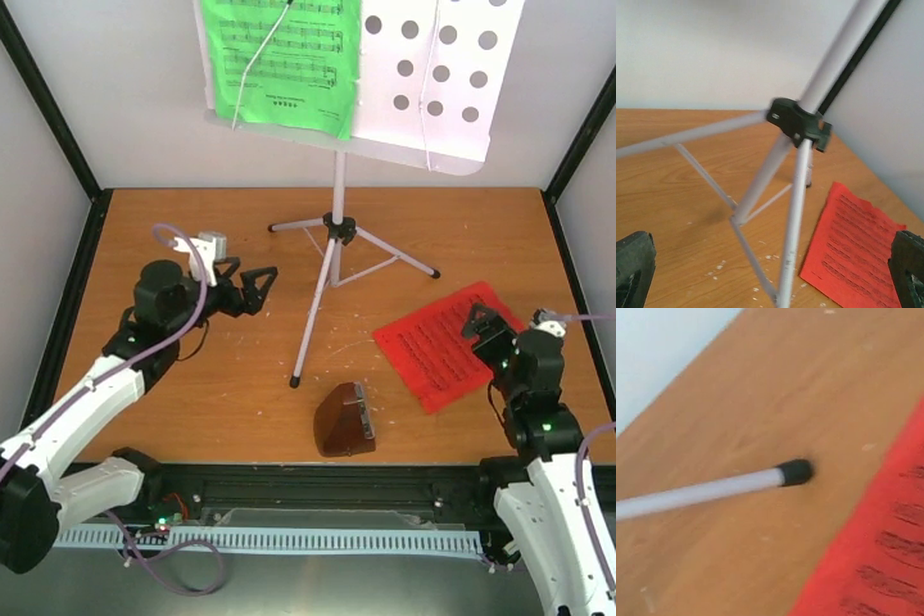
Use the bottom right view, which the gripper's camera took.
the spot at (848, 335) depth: 43.2 cm
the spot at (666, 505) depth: 32.3 cm
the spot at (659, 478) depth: 51.8 cm
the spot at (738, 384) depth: 50.9 cm
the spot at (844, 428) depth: 38.0 cm
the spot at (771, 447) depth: 42.4 cm
